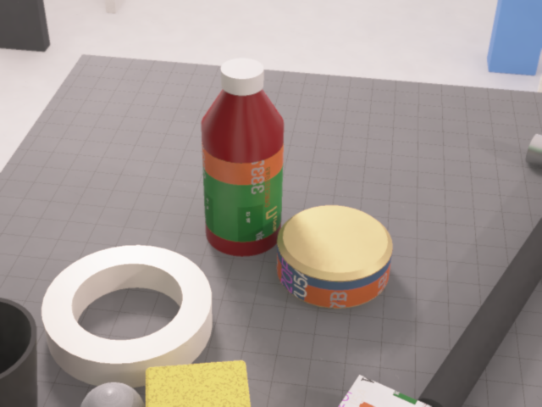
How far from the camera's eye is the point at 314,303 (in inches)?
23.88

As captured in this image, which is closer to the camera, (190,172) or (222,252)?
(222,252)

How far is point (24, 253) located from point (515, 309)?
1.208 feet

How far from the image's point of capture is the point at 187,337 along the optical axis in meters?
0.554

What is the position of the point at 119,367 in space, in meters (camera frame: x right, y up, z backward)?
(-0.096, -0.104, -0.538)

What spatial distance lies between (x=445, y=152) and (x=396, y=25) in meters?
1.826

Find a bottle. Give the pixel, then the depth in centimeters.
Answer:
(242,164), 60.2 centimeters

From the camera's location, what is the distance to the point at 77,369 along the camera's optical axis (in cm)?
54.9

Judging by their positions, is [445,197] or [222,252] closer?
[222,252]

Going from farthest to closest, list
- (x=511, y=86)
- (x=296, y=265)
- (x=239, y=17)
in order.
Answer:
(x=239, y=17) → (x=511, y=86) → (x=296, y=265)

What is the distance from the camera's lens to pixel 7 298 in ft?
2.018

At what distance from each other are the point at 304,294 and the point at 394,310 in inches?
2.61

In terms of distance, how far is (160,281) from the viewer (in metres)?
0.615

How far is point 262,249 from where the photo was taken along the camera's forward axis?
0.657 m

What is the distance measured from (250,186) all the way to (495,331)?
0.199m

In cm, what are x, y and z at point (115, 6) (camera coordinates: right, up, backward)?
(-46.9, 59.4, -254.5)

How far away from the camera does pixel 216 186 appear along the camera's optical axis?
2.042 feet

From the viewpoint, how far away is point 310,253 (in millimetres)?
606
